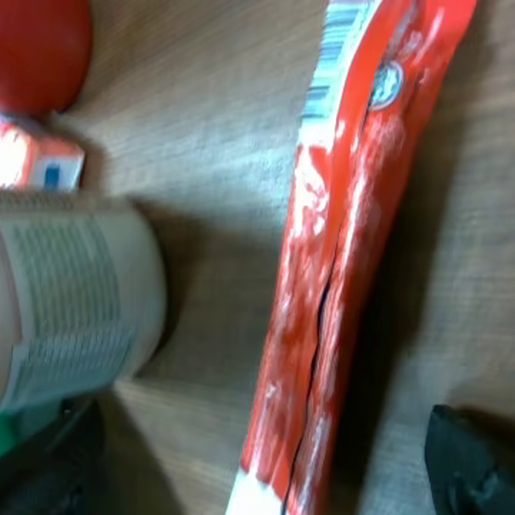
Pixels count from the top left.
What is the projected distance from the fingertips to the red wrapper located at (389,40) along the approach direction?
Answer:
About 27 millimeters
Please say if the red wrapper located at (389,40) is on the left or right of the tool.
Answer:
Right
